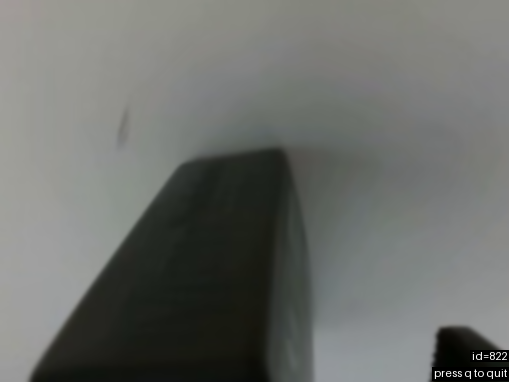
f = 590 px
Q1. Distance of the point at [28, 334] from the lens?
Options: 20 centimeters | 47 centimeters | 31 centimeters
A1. 20 centimeters

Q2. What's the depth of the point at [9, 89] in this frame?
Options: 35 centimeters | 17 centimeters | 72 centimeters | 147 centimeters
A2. 17 centimeters

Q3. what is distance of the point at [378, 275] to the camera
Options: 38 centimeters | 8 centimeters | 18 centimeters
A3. 18 centimeters

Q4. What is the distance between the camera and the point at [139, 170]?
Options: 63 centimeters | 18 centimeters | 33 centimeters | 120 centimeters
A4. 18 centimeters

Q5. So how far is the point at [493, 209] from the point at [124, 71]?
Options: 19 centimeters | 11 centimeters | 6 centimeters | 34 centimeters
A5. 11 centimeters

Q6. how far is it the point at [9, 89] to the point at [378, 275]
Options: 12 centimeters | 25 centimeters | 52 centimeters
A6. 12 centimeters

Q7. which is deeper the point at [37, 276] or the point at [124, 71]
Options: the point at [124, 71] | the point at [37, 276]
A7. the point at [37, 276]

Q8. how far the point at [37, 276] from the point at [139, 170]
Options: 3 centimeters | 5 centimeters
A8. 5 centimeters

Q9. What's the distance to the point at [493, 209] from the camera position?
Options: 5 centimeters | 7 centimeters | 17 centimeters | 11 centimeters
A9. 17 centimeters

